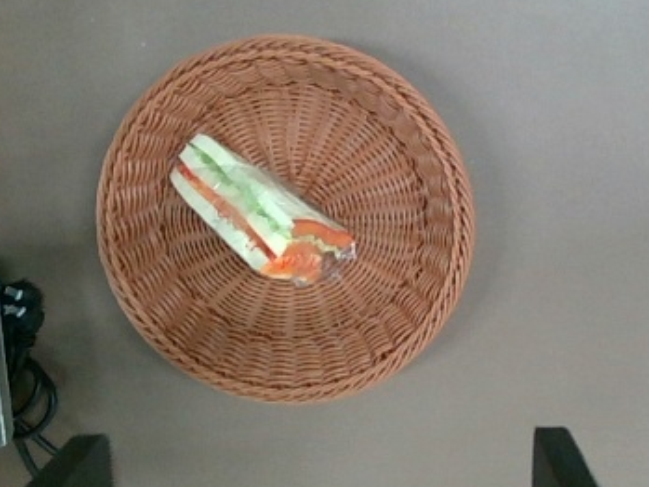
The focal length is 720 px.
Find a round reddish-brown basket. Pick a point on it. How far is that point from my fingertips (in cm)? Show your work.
Where the fingertips would meet: at (370, 428), depth ≈ 16.3 cm
Round reddish-brown basket: at (309, 108), depth ≈ 58.3 cm
Forward = object depth − fingertip depth = 58.3 − 16.3 = 42.0 cm
Right of the fingertips ≈ -8.0 cm
Down from the fingertips ≈ -12.4 cm
Distance = √(forward² + right² + down²) = √(42.0² + (-8.0)² + (-12.4)²) = 44.5 cm
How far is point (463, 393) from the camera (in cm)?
65.2
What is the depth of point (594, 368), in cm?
65.2
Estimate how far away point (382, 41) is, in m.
0.59
